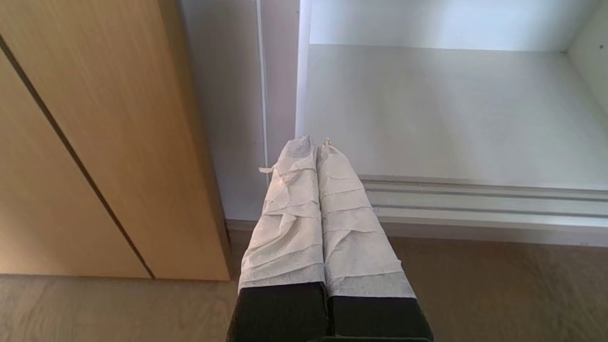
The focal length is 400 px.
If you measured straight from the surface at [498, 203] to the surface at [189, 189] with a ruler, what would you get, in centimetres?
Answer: Estimated: 66.9 cm.
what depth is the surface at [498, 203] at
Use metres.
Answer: Close to 0.867 m.
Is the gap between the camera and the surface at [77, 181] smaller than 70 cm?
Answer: yes
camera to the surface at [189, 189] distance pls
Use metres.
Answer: Estimated at 0.510 m.
